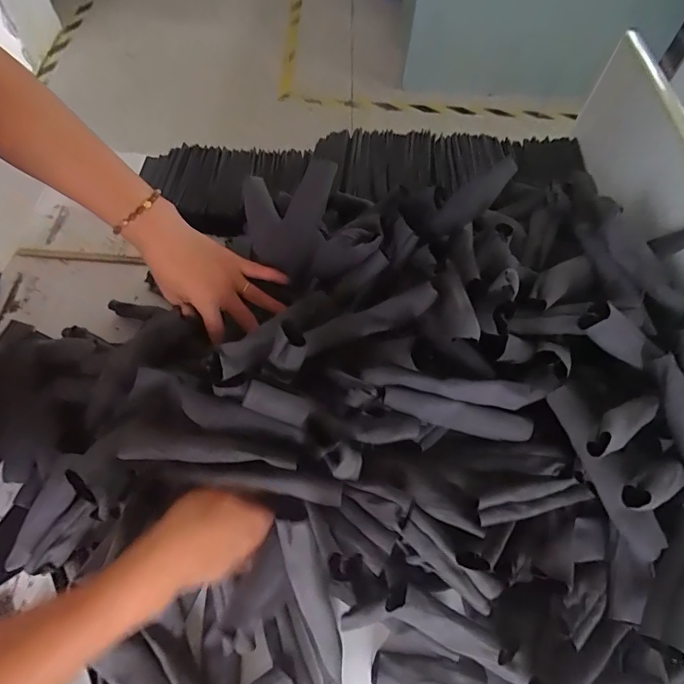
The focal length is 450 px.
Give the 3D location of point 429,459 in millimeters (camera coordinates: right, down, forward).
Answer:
(84, 112, 420)

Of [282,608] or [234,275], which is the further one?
[234,275]

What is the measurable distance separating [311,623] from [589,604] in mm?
235

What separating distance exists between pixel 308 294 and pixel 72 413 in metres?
0.273

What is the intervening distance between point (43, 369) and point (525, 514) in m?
0.518

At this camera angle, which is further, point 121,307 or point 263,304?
point 121,307

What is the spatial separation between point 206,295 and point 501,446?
13.18 inches

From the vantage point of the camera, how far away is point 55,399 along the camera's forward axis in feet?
1.526

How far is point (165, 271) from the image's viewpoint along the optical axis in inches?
18.12

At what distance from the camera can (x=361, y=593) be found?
0.458m

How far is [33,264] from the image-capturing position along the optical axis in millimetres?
680

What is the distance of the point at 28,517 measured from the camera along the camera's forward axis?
45.4cm

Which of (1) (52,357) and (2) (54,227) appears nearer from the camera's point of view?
(1) (52,357)

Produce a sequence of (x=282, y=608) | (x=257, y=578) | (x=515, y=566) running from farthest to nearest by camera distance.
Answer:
(x=282, y=608) → (x=515, y=566) → (x=257, y=578)

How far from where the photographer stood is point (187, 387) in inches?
16.41

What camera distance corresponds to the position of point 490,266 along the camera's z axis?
0.433 m

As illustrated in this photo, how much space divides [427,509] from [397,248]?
0.247 m

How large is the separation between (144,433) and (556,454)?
1.198 ft

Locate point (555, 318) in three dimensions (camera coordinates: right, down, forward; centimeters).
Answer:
(20.6, -2.2, 43.0)

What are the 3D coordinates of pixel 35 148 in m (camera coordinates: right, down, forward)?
(-0.266, -0.168, 0.398)

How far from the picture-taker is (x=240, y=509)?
0.361 m

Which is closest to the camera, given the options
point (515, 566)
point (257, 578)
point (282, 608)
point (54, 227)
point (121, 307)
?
point (257, 578)

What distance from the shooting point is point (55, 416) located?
45.7 centimetres
